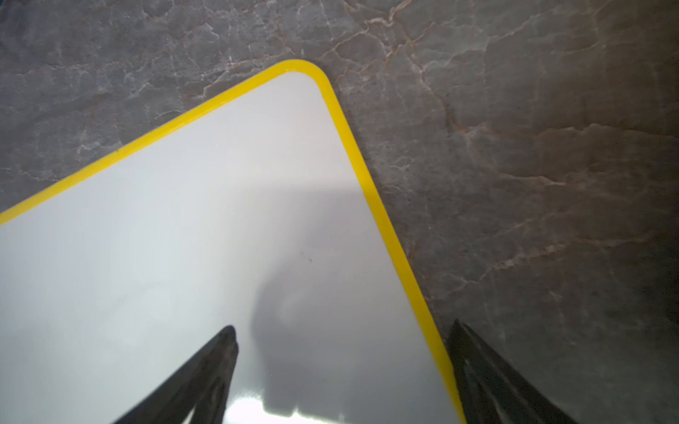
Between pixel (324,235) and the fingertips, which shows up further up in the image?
pixel (324,235)
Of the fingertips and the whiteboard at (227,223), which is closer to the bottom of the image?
the fingertips
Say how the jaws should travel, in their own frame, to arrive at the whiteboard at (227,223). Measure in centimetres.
left: 5.8, up: 2.8, forward: 4.0
